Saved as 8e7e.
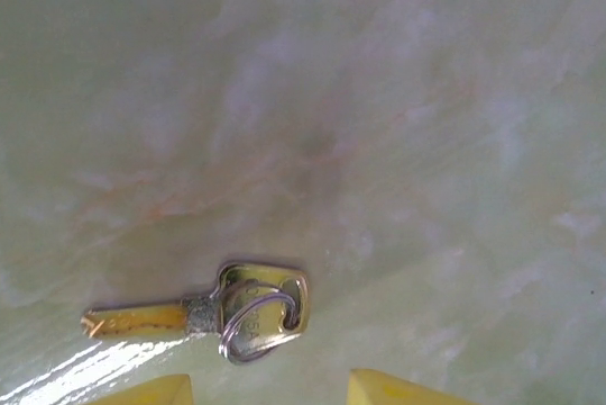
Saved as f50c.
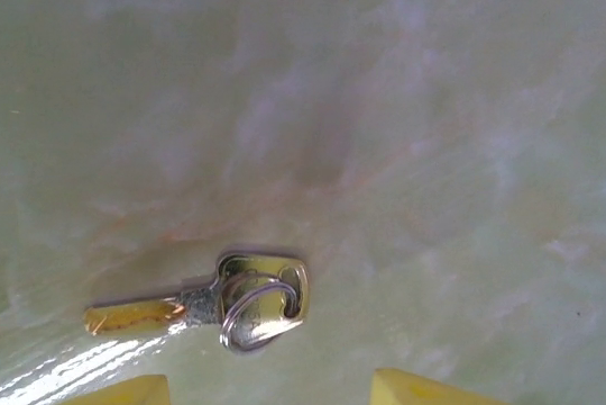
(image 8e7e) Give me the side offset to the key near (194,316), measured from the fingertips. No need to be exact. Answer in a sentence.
My estimate is 2 centimeters to the left.
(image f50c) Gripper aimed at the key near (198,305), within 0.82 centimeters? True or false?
False
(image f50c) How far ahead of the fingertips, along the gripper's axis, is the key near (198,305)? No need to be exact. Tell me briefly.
Roughly 2 centimeters ahead of the tips.
